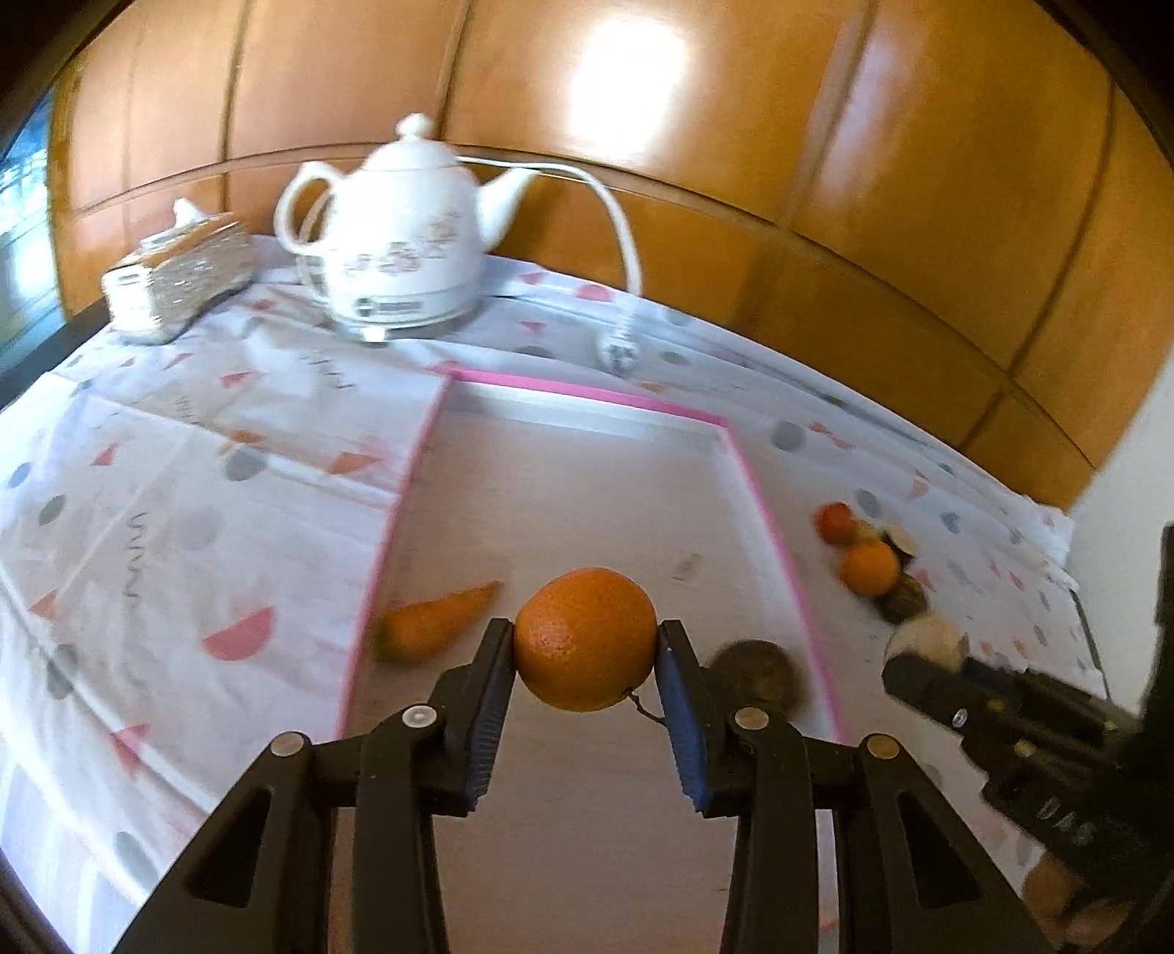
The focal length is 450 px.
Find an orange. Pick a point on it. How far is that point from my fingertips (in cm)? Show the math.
Where the fingertips would meet: pixel (580, 628), depth ≈ 13.1 cm
Orange: pixel (585, 634), depth ≈ 10.6 cm
Ahead = object depth - fingertip depth = 10.6 - 13.1 = -2.5 cm
Right of the fingertips ≈ 0.1 cm
Down from the fingertips ≈ -0.5 cm
Distance = √(ahead² + right² + down²) = √((-2.5)² + 0.1² + (-0.5)²) = 2.6 cm
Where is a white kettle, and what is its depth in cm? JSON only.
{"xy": [409, 230], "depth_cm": 27.4}
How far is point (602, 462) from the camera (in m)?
0.272
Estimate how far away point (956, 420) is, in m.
0.446
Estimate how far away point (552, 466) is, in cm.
25.9
